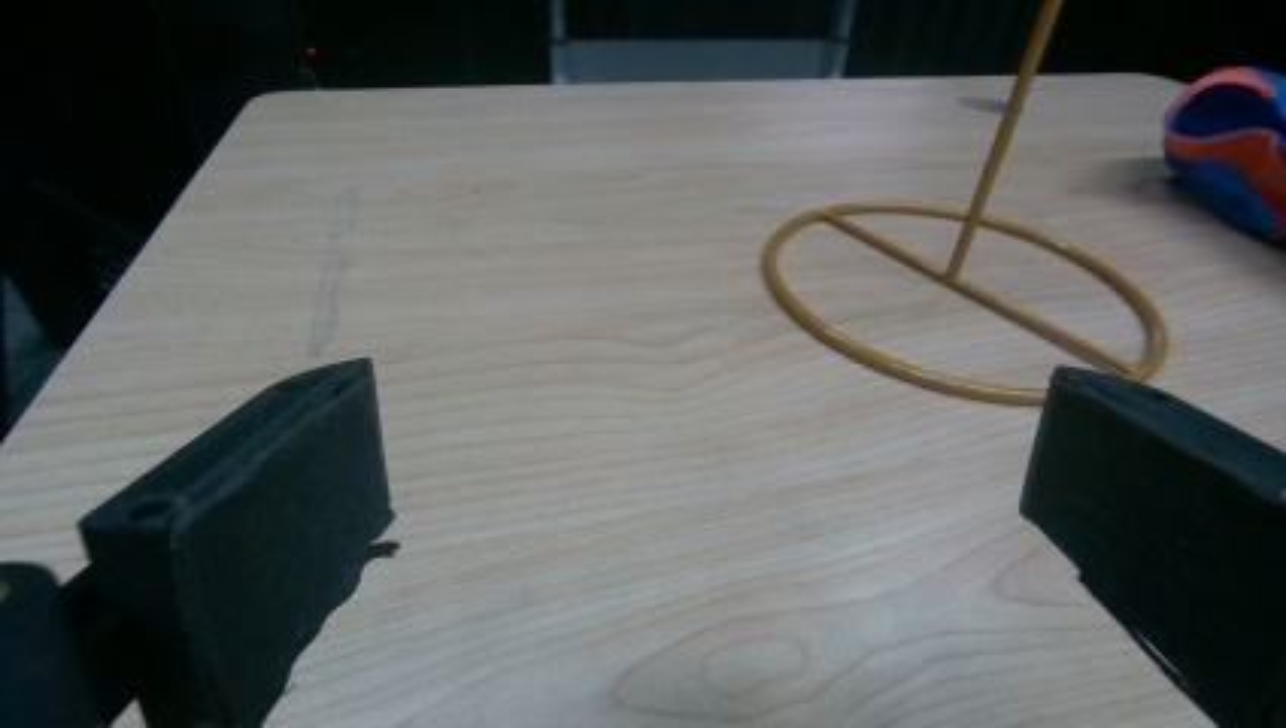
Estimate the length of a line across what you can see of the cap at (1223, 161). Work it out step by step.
Physical span ~ 7.6 cm
Opposite edges: (1223, 68), (1223, 216)
Apparent span = 216 - 68 = 148 px
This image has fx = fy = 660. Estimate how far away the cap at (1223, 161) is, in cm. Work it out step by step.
Depth = focal length * physical span / apparent span = 660 * 7.6 / 148 = 33.9 cm
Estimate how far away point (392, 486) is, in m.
0.18
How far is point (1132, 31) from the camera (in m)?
1.30
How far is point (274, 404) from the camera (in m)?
0.07
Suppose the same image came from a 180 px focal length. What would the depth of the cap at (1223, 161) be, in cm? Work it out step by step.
Depth = focal length * physical span / apparent span = 180 * 7.6 / 148 = 9.2 cm
